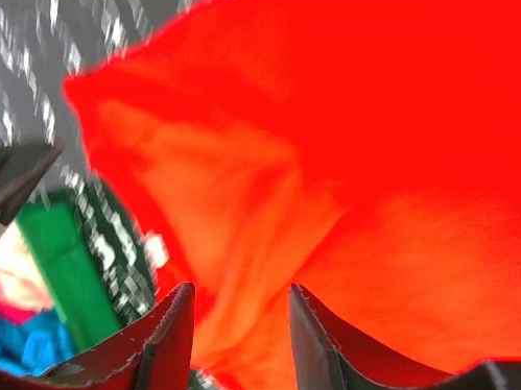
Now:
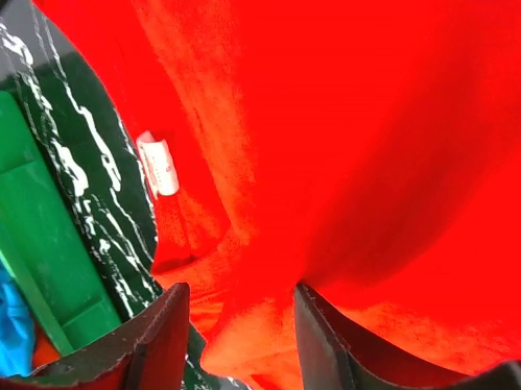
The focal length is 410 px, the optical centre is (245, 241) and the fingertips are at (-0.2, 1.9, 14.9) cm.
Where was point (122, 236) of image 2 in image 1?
[133, 295]
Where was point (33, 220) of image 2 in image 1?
[77, 286]
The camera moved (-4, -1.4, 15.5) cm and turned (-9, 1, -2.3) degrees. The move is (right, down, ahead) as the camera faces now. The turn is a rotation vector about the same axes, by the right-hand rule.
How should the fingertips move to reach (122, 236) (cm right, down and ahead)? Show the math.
Match in image 1: (133, 295)
Lens distortion: small, but there's too little parallax to triangulate reliably
Depth ≈ 28.4 cm
Right of the camera = (x - centre x) * depth / focal length = (122 - 245) * 28.4 / 410 = -8.5 cm
Down from the camera = (y - centre y) * depth / focal length = (236 - 241) * 28.4 / 410 = -0.3 cm
From the fingertips = (right, down, depth) - fingertips = (-8.5, -0.3, 28.4) - (-0.2, 1.9, 14.9) = (-8.3, -2.2, 13.5) cm
Would the fingertips close on that exact spot? no
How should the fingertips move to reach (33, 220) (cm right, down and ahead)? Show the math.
Match in image 1: (77, 286)
Lens distortion: small
With the camera's turn undone = (77, 286) rotated by (9, -1, 2.3) degrees = (69, 215)
Parallax in x = 69 - 33 = 36 px
Pixels from centre = 69 - 245 = -176 px
Depth = (focal length * move right - pixels from centre * move ahead) / parallax = (410 * (-4) - (-176) * 15.5) / 36 = (-1640 - (-2728)) / 36 = 1088 / 36 = 30.2 cm
Right of the camera = (x - centre x) * depth / focal length = (33 - 245) * 30.2 / 410 = -15.6 cm
Down from the camera = (y - centre y) * depth / focal length = (220 - 241) * 30.2 / 410 = -1.5 cm
From the fingertips = (right, down, depth) - fingertips = (-15.6, -1.5, 30.2) - (-0.2, 1.9, 14.9) = (-15.4, -3.4, 15.3) cm
Would the fingertips close on that exact spot? no
